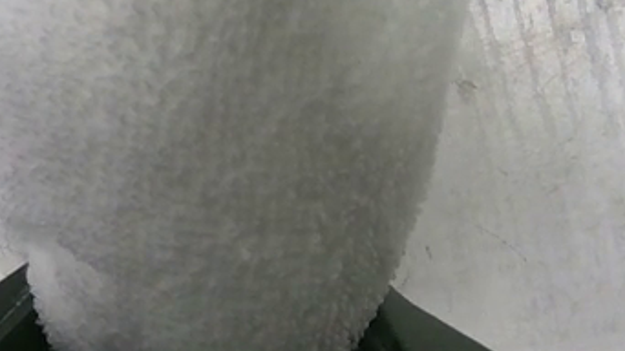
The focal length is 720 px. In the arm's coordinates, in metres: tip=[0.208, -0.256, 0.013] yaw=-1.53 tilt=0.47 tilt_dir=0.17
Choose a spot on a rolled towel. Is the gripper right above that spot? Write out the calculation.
Rolled towel: pixel (200, 94)
Spot straight below the gripper: (206, 257)
Error right in the image ≈ 0.006 m
Error up in the image ≈ 0.051 m
Image right, in the arm's axes = (cos(yaw), sin(yaw)) = (cos(-1.53), sin(-1.53)) = (0.041, -0.999)
Image up, in the arm's axes = (-sin(yaw), cos(yaw)) = (0.999, 0.041)
Move = error right × image right + error up × image up = 0.006 × (0.041, -0.999) + 0.051 × (0.999, 0.041) = (0.051, -0.004) m
New position = tip + move = (0.208, -0.256) + (0.051, -0.004) = (0.259, -0.260) m
Length of the move = √(0.051² + (-0.004)²) = 0.051 m
Lined up (within 0.02 m)? 0.051 ≥ 0.02, so no
